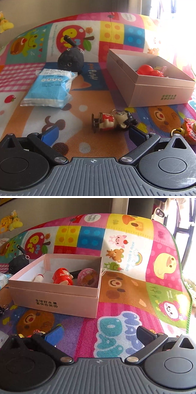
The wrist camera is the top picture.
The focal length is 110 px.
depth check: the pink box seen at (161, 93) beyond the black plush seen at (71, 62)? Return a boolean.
False
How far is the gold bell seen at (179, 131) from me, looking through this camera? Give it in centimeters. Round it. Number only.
15
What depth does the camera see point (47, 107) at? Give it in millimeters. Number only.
196
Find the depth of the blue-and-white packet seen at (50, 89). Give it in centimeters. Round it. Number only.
18
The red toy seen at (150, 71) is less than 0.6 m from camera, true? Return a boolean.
True
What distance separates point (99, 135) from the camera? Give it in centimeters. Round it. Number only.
16
